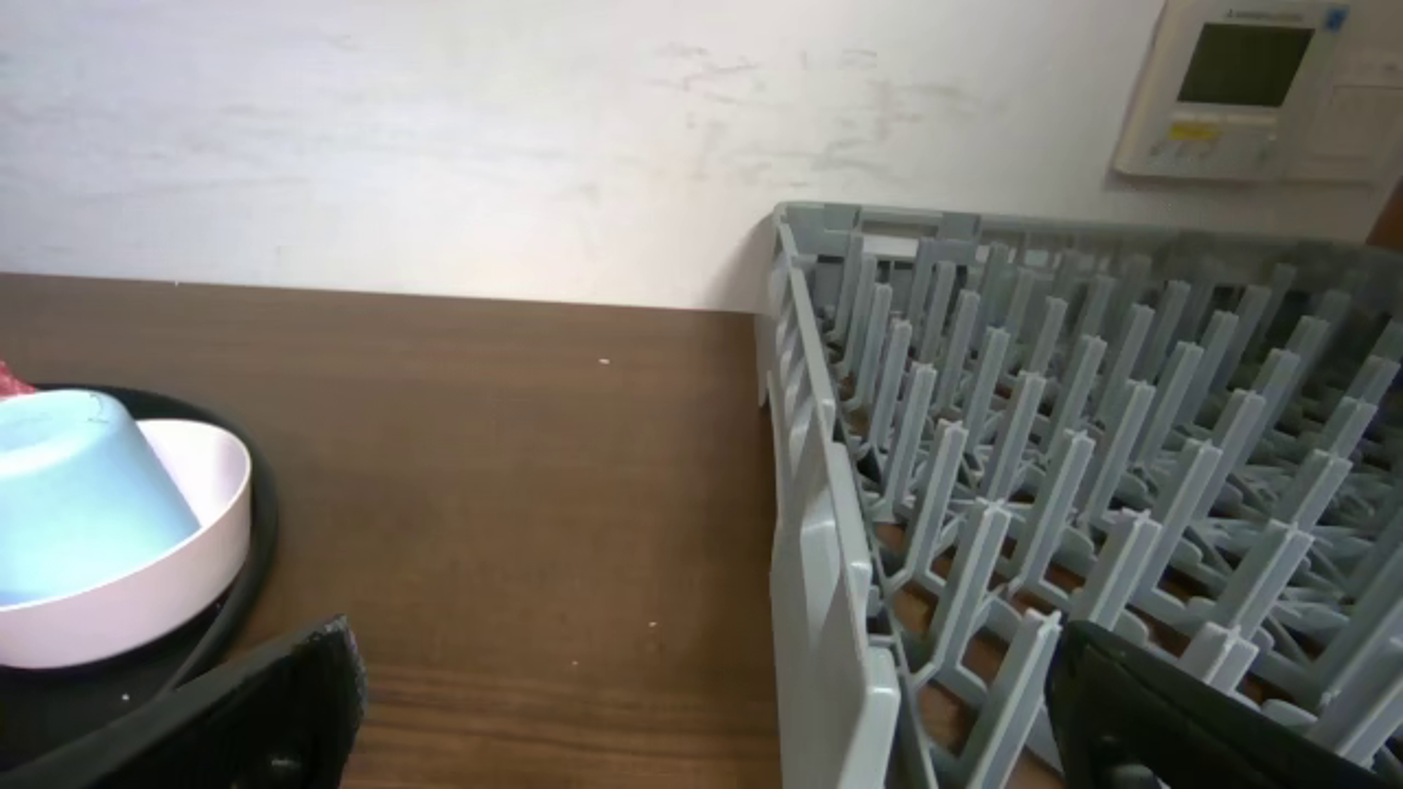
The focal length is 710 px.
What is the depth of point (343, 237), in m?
0.59
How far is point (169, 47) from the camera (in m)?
0.52
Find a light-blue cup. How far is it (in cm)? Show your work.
Position in the image: (95, 511)
Endpoints: (99, 393), (99, 584)
Apparent size = 584 - 393 = 191 px
Physical size ≈ 7.4 cm
Depth = focal length * physical size / apparent size = 710 * 7.4 / 191 = 27.5 cm
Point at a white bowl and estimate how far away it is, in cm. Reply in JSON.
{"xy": [75, 627], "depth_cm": 26.0}
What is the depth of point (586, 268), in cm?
60.5
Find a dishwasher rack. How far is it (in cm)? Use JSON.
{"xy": [1176, 391], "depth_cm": 39.6}
